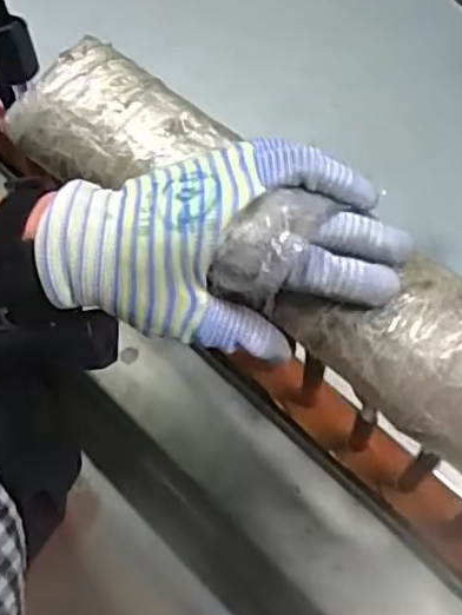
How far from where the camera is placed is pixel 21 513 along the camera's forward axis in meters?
0.54

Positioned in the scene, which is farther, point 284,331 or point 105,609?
point 105,609

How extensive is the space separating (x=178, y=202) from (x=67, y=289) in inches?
2.68

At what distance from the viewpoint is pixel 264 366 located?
2.160 feet

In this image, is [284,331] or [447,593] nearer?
[284,331]

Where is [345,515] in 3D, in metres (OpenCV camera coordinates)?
(0.101, 0.181, 0.630)

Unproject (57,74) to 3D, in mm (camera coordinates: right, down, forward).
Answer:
(-113, -152, 437)

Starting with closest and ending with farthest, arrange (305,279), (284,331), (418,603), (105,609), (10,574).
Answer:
1. (305,279)
2. (284,331)
3. (10,574)
4. (418,603)
5. (105,609)

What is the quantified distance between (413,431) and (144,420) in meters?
0.39

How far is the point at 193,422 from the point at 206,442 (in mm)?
22

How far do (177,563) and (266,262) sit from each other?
0.59m

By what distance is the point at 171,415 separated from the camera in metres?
0.67

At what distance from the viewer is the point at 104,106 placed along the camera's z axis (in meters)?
0.41

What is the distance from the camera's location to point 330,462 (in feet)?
2.07

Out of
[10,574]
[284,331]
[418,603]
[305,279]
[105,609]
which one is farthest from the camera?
[105,609]

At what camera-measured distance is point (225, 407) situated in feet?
2.19

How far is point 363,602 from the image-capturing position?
595 mm

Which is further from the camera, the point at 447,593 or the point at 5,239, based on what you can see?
the point at 447,593

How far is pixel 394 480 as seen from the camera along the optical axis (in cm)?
61.5

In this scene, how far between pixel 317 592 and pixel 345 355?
13.94 inches

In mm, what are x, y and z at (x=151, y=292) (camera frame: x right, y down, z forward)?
(-36, -7, 316)

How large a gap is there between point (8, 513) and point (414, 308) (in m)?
0.36

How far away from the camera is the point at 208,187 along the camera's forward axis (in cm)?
31.6
